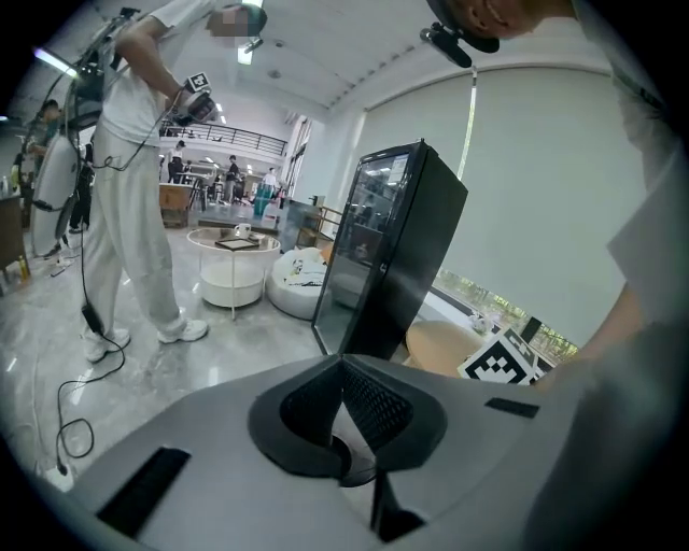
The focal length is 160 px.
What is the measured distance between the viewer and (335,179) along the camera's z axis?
7.391 ft

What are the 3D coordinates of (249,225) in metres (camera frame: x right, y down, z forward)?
(-0.592, -0.337, 0.957)

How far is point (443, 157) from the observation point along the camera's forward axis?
3.404 ft

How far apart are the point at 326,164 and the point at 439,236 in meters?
2.625

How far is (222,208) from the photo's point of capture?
11.762ft

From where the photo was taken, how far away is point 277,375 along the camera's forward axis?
78 millimetres

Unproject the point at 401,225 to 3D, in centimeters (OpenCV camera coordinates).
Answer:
(19.7, -16.7, 49.6)

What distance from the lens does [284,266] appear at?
4.652 ft

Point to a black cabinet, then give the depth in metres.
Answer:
[398, 257], 0.549 metres

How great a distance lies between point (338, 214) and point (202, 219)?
252.2cm

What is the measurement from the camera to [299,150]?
451.6 centimetres

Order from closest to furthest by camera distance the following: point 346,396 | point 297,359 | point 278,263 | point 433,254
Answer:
point 346,396, point 433,254, point 297,359, point 278,263

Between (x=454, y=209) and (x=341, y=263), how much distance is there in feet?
1.840

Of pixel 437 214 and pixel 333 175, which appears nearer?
pixel 437 214

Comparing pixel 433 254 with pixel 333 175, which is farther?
pixel 333 175

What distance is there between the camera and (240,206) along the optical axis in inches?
176.87

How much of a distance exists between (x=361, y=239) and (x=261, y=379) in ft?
2.044

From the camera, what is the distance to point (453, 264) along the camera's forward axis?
1.011 m
